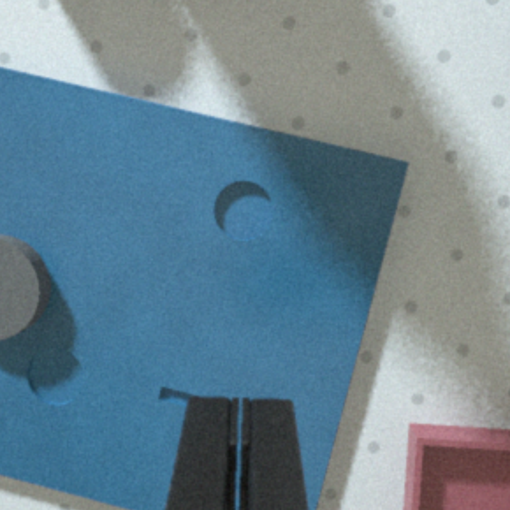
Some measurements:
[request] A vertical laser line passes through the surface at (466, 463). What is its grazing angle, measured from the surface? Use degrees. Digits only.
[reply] 90
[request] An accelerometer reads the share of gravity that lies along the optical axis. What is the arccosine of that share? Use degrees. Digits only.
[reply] 7
